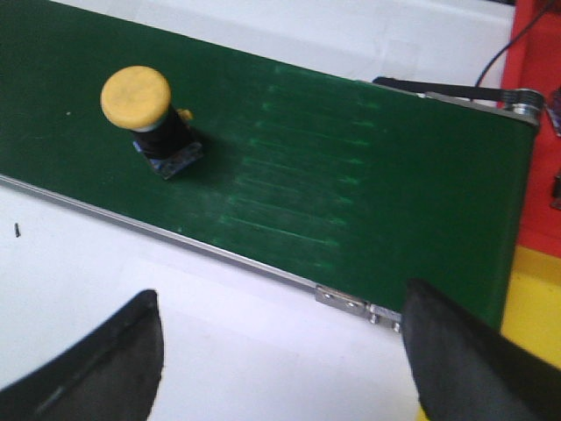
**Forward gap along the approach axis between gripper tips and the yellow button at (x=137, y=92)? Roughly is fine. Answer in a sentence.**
Counting only the direction the gripper points, the yellow button at (x=137, y=92) is ahead of the jaw tips by 6 inches.

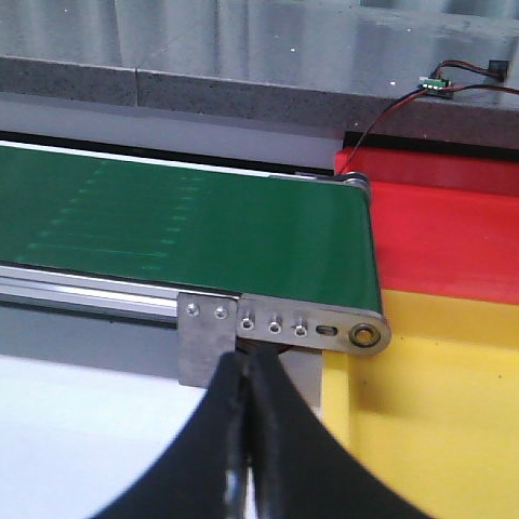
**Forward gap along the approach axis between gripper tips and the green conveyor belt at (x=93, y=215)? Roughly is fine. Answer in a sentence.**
Counting only the direction the gripper points, the green conveyor belt at (x=93, y=215) is ahead of the jaw tips by 9 inches.

